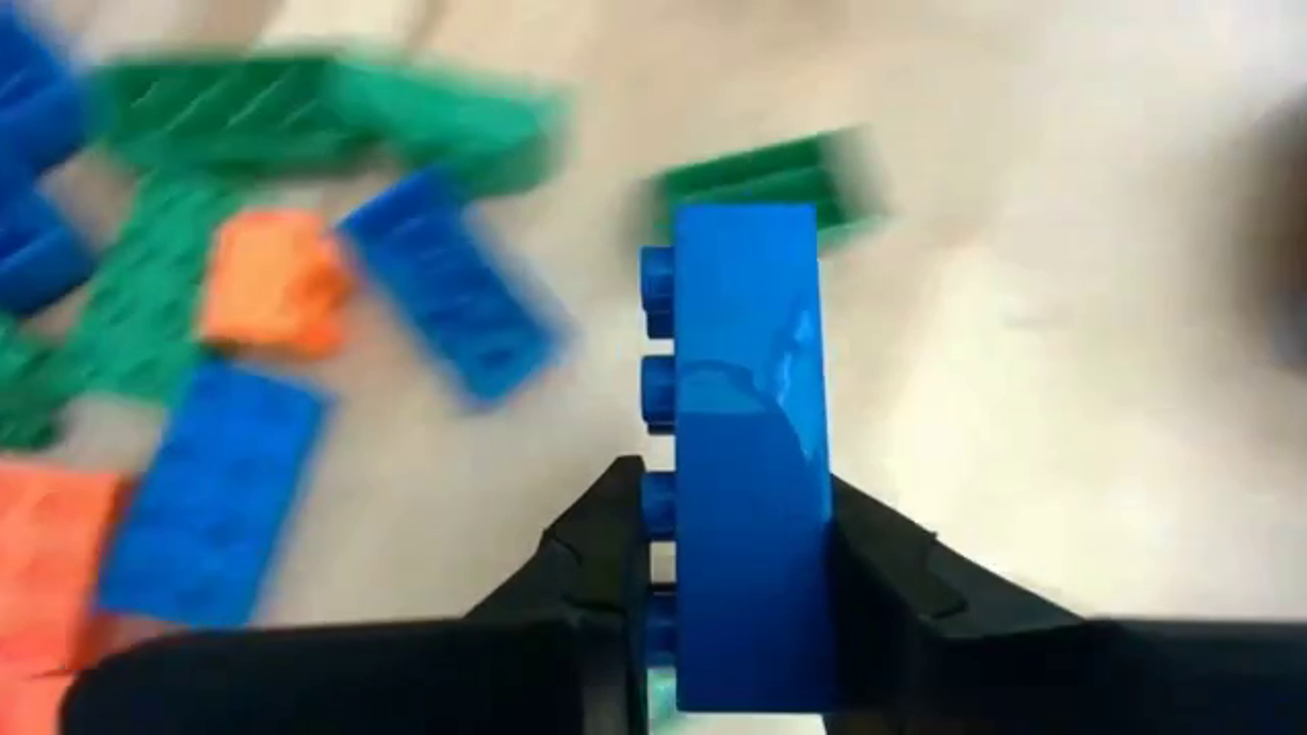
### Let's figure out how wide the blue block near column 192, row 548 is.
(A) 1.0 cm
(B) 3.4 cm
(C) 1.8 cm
(B) 3.4 cm

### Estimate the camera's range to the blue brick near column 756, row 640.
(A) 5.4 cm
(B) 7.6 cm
(B) 7.6 cm

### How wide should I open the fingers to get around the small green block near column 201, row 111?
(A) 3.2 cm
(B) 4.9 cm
(A) 3.2 cm

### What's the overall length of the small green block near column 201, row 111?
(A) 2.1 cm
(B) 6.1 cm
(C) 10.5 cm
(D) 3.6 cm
(B) 6.1 cm

